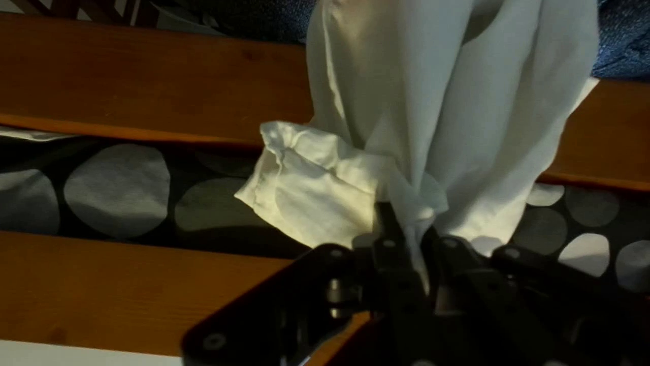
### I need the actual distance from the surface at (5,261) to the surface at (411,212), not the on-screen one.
41.1 centimetres

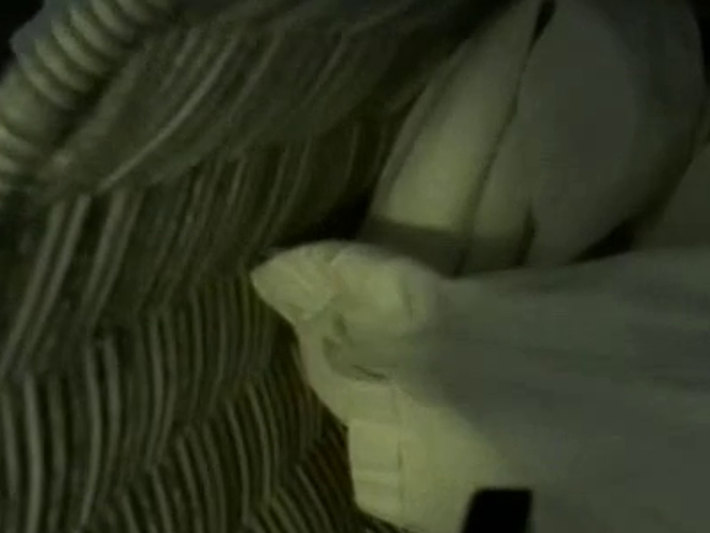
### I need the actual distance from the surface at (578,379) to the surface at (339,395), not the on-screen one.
7.0 centimetres

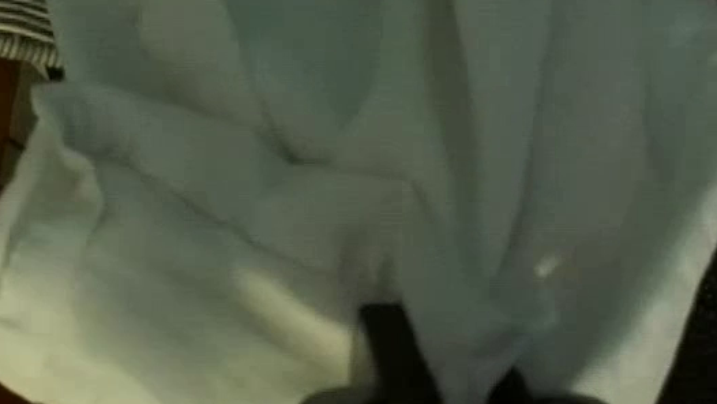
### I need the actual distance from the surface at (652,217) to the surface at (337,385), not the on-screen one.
5.9 centimetres

